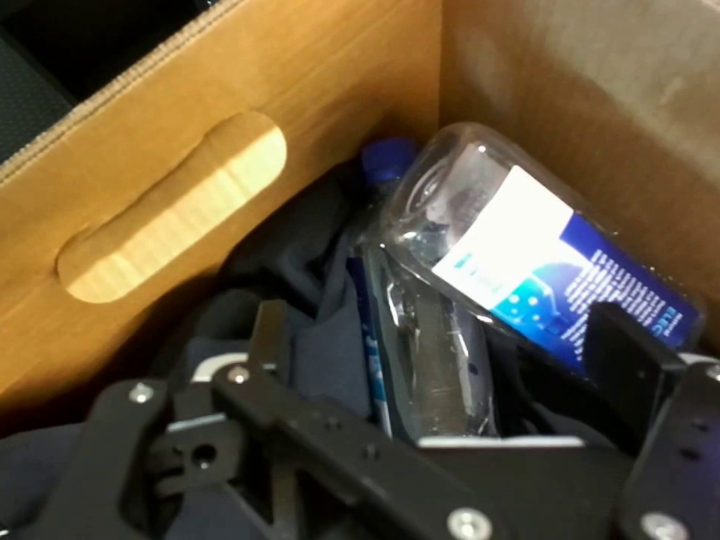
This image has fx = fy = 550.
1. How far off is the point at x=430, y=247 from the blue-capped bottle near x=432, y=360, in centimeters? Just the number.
7.8
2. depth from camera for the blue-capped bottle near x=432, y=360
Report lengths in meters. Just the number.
0.269
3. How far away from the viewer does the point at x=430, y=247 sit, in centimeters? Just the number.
21.1
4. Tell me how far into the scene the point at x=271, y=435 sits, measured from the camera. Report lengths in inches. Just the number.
3.7
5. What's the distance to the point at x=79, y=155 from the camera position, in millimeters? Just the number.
180
